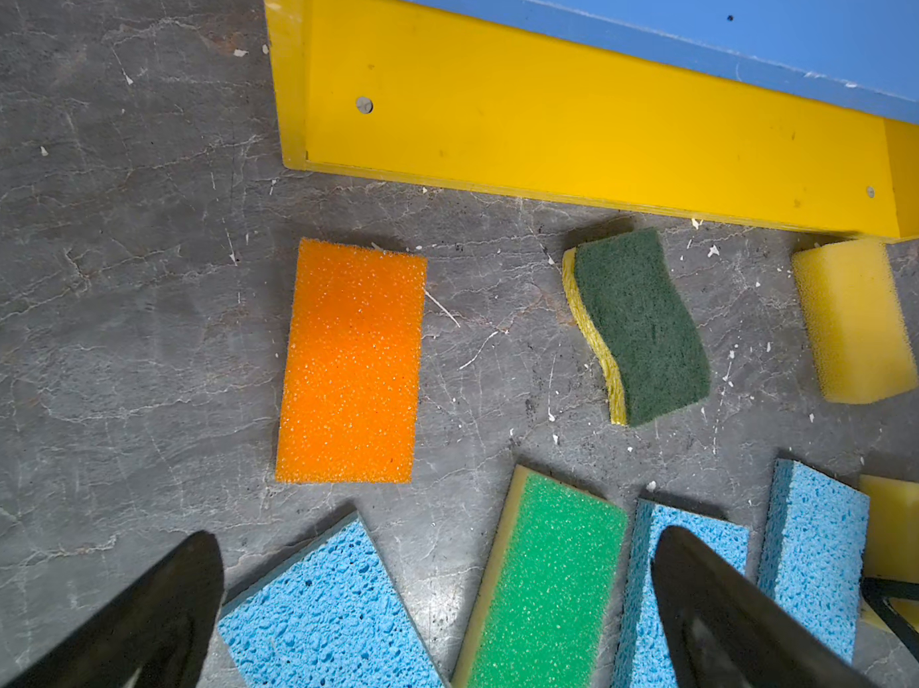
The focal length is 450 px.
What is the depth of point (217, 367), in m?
0.232
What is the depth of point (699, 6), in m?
0.159
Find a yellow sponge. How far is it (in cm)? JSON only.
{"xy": [853, 321], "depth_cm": 32.8}
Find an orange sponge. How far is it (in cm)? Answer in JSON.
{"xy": [352, 362], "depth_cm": 23.0}
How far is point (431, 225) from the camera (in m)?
0.274
